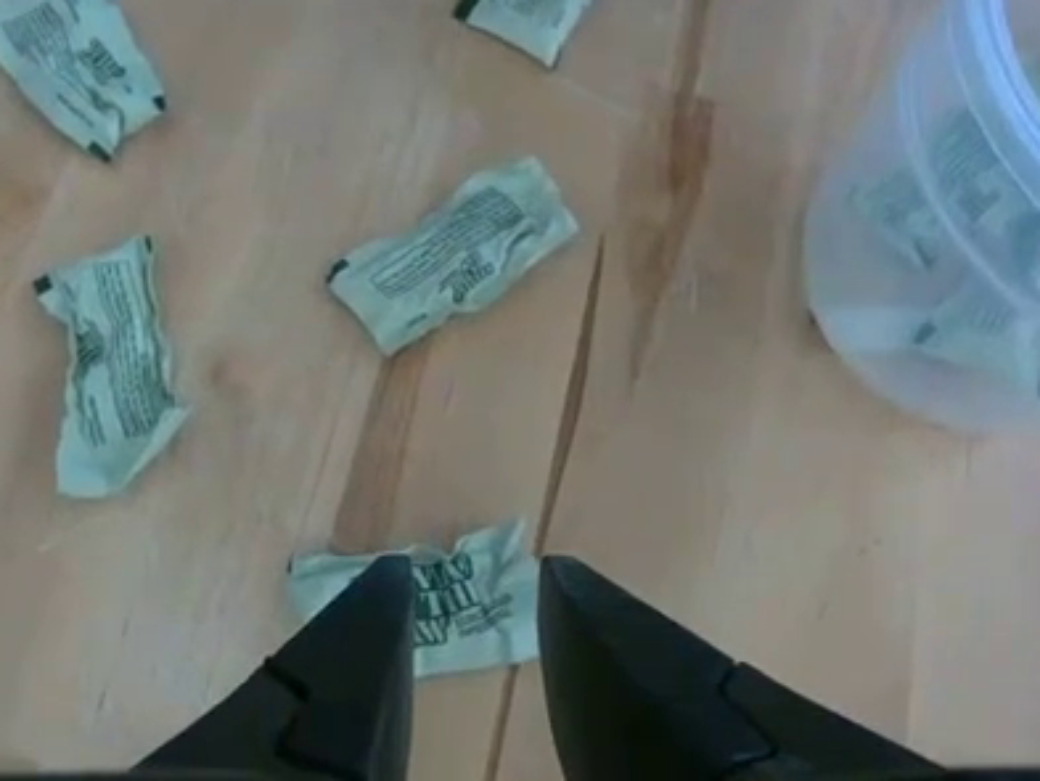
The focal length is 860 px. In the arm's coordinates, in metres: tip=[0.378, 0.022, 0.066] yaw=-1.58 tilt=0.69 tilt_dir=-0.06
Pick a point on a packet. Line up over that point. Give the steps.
Packet: pixel (432, 599)
Where the gripper would land: (450, 660)
Gap right in the picture ≈ -0.003 m
Gap up in the picture ≈ 0.012 m
Picture right, in the arm's axes = (cos(yaw), sin(yaw)) = (cos(-1.58), sin(-1.58)) = (-0.009, -1.000)
Picture up, in the arm's axes = (-sin(yaw), cos(yaw)) = (1.000, -0.009)
Move = gap right × picture right + gap up × picture up = -0.003 × (-0.009, -1.000) + 0.012 × (1.000, -0.009) = (0.012, 0.003) m
New position = tip + move = (0.378, 0.022) + (0.012, 0.003) = (0.390, 0.025) m
Length of the move = √(0.012² + 0.003²) = 0.012 m
Lined up before the move (within 0.02 m)? 0.012 < 0.02, so yes
